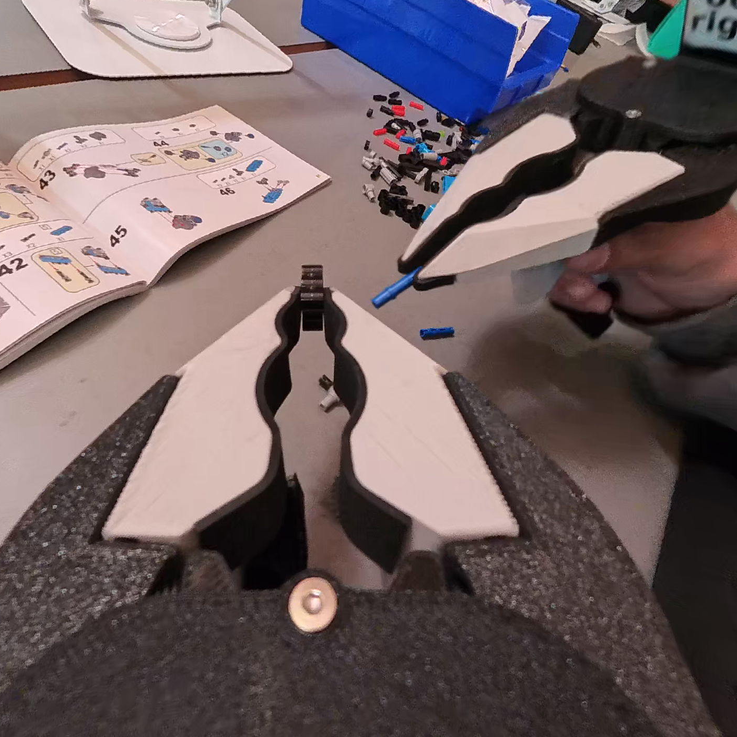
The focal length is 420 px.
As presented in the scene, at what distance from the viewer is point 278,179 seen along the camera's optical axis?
306 millimetres

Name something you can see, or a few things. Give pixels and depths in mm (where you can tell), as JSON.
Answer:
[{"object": "open instruction booklet", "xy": [45, 243], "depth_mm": 192}, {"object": "blue bin", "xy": [431, 21], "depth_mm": 421}, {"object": "blue pin", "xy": [394, 291], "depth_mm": 163}, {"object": "tiny black-and-white pin", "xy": [327, 395]}, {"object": "white stand", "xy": [153, 31], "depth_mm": 354}, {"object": "grey counter", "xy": [173, 316], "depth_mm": 214}]

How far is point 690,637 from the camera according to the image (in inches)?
8.04

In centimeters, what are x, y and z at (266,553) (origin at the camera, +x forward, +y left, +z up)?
(17.3, 4.3, -7.3)

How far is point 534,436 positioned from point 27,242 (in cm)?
29.0

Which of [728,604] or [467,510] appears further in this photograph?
[728,604]

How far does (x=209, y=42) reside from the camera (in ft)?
1.280

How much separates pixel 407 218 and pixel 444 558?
0.304 metres

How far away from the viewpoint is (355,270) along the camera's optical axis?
283mm

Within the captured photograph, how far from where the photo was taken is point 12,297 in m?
0.171

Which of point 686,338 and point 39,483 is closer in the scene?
point 39,483

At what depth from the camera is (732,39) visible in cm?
17.6

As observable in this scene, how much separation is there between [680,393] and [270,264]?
262 mm

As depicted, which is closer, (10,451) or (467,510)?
(467,510)

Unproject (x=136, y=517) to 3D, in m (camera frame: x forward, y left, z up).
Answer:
(0.064, 0.036, -0.023)

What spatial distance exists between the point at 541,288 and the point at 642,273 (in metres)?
0.058

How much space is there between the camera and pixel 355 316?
115mm

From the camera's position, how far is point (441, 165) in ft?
1.303
